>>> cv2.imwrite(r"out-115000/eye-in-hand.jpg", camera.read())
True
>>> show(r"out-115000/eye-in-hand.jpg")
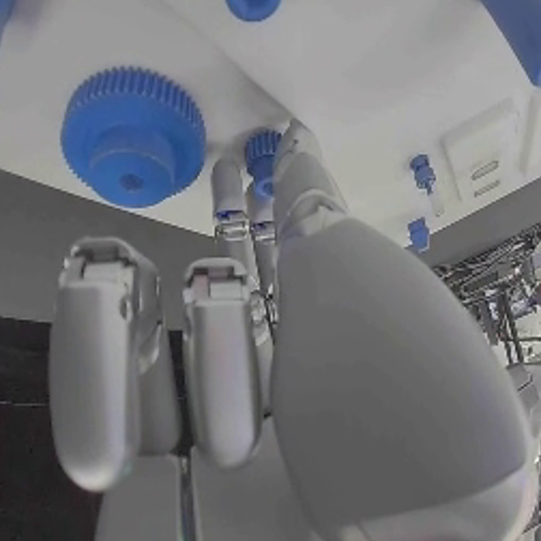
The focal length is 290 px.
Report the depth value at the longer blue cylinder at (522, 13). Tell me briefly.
4.2 cm or so.
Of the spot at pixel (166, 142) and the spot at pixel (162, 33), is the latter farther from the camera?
Nope
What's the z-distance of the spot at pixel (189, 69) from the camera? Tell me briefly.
9.6 cm.
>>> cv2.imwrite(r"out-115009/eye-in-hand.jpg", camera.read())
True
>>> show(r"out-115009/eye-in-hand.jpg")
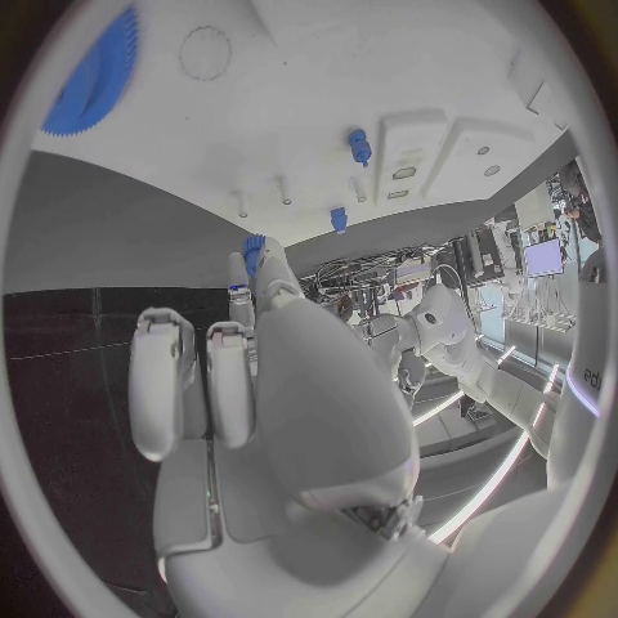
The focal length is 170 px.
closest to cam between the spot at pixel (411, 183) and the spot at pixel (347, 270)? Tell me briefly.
Looks like the spot at pixel (411, 183).
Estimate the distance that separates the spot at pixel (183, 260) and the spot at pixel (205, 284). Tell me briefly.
Straight line: 20.1 cm.
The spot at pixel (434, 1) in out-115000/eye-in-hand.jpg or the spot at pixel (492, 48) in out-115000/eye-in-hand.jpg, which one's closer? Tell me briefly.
The spot at pixel (434, 1) in out-115000/eye-in-hand.jpg is nearer.
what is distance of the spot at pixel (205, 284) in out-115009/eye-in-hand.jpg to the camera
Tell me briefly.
Maybe 43.7 cm.
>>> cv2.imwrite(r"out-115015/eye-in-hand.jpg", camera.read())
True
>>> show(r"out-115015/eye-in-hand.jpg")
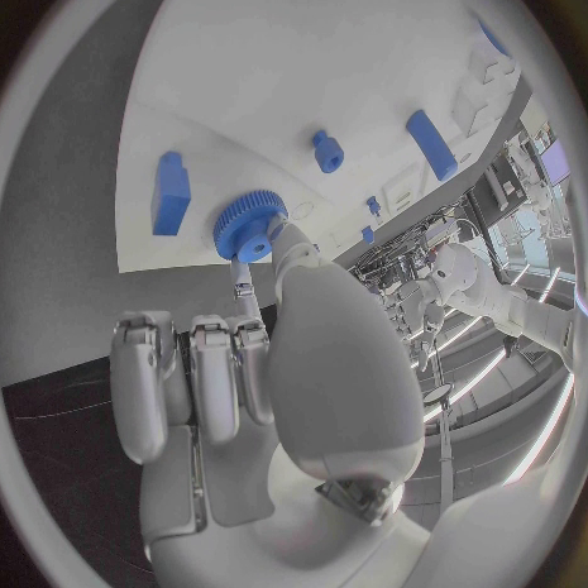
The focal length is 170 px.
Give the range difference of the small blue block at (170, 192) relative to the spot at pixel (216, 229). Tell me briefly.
Roughly -6.3 cm.
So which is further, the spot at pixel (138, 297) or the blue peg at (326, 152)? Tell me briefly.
The spot at pixel (138, 297) is further away.
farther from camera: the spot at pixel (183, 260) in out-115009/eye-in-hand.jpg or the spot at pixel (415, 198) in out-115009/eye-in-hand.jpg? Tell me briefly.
The spot at pixel (183, 260) in out-115009/eye-in-hand.jpg is farther.
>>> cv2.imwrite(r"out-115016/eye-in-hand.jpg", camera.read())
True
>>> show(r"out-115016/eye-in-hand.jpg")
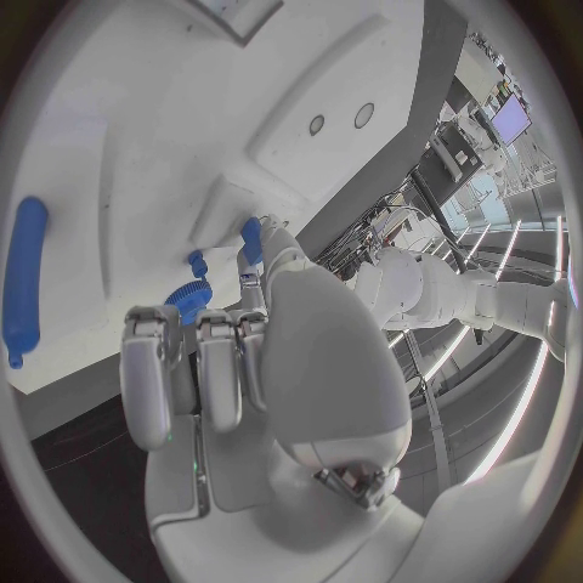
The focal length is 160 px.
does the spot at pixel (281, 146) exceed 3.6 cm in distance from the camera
Yep
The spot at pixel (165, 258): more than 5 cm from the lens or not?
Yep
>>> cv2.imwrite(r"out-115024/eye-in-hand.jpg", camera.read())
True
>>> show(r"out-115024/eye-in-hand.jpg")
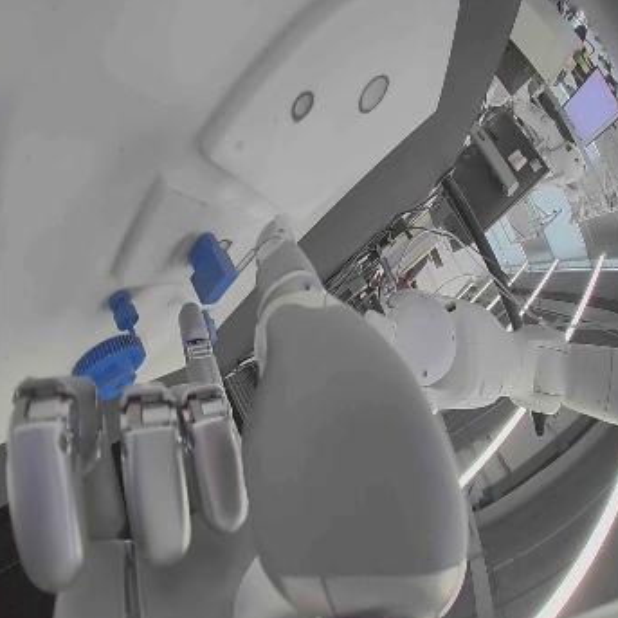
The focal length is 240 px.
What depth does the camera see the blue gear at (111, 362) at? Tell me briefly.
Its depth is about 12.9 cm.
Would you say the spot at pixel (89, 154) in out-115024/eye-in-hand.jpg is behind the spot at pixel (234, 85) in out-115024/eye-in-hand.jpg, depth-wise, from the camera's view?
Nope
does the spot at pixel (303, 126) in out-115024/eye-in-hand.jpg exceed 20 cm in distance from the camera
Nope
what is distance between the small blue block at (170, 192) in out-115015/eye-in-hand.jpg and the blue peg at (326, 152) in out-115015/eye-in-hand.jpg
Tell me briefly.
It's about 6.8 cm.
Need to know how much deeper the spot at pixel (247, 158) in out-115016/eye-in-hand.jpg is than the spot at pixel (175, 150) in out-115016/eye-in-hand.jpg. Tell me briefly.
It's 3.3 cm farther away.
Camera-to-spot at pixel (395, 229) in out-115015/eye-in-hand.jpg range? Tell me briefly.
It's roughly 43.7 cm from the lens.
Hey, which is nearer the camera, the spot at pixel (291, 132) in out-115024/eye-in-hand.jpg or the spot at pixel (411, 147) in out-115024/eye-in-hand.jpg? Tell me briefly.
The spot at pixel (291, 132) in out-115024/eye-in-hand.jpg sits closer.
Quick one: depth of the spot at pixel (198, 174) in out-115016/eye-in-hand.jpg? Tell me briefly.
7.5 cm.
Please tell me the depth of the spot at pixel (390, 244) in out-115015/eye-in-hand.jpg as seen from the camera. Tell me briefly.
The depth is 57.8 cm.
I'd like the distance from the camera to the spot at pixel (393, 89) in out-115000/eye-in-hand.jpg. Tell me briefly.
The depth is 10.1 cm.
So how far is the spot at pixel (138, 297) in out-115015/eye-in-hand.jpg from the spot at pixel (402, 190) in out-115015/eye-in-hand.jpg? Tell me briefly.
About 33.7 cm apart.
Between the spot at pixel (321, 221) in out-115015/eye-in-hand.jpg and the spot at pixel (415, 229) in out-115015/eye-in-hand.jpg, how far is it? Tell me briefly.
roughly 56.8 cm
